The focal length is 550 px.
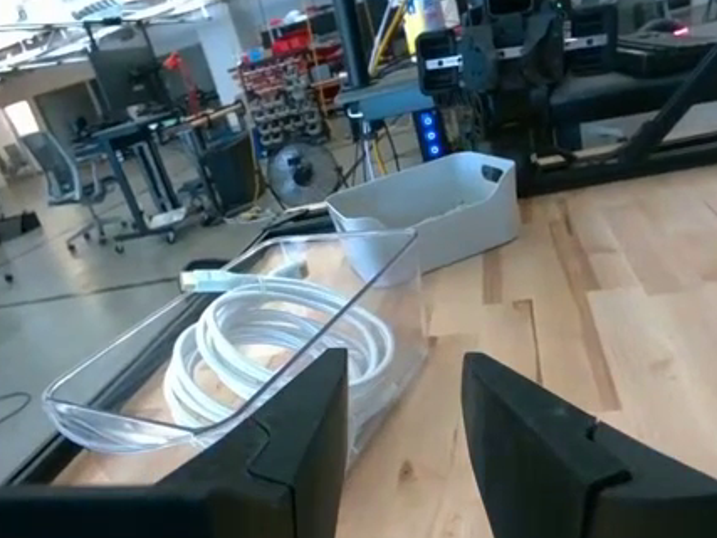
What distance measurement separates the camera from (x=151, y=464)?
1.128 ft

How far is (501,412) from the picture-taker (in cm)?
8.3

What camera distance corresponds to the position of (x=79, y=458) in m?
0.38

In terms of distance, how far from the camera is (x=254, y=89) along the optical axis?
3.46m

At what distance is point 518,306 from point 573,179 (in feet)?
0.65

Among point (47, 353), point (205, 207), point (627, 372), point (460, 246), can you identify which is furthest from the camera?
point (205, 207)

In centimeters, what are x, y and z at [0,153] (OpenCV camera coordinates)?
(-272.1, -87.6, 409.9)

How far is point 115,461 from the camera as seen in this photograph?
1.191 ft

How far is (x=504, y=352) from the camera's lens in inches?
12.98

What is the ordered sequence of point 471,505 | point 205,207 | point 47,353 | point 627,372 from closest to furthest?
point 471,505 < point 627,372 < point 47,353 < point 205,207

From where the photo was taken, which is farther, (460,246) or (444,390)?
(460,246)

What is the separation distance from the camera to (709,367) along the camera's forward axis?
0.27m

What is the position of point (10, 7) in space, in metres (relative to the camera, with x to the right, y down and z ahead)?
(-2.443, -1.835, 3.799)

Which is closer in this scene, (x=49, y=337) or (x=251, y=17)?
(x=49, y=337)

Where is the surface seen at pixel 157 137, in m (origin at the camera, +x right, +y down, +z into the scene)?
(-1.302, -0.851, 3.509)

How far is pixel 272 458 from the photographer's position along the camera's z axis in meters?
0.06

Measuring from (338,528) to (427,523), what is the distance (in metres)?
0.04

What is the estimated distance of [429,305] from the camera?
40.3 cm

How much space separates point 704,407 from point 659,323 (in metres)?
0.07

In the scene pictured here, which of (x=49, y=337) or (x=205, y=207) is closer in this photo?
(x=49, y=337)

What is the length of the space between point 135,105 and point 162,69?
0.28 meters

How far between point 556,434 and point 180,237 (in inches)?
142.71

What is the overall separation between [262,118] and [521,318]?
3361 millimetres
